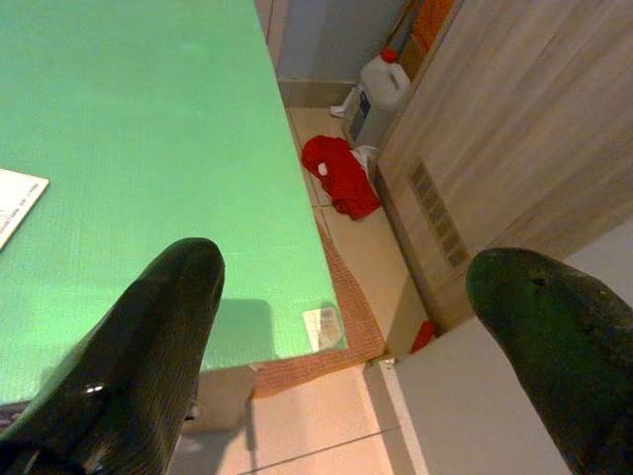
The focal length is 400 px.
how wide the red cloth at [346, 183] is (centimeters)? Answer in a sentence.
In reality, the red cloth at [346, 183] is 11.2 centimeters wide.
